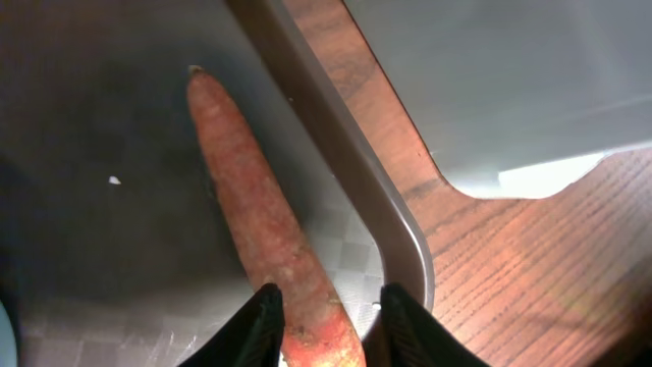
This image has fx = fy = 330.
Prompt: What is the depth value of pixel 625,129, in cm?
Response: 7.4 cm.

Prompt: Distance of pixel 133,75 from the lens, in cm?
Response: 11.8 cm.

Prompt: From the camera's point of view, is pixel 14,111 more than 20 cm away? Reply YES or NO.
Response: NO.

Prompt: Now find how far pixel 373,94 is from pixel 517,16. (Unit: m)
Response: 0.066 m.

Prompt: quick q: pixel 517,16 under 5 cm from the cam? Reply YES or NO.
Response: NO.

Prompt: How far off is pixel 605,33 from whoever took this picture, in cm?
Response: 6.7 cm.

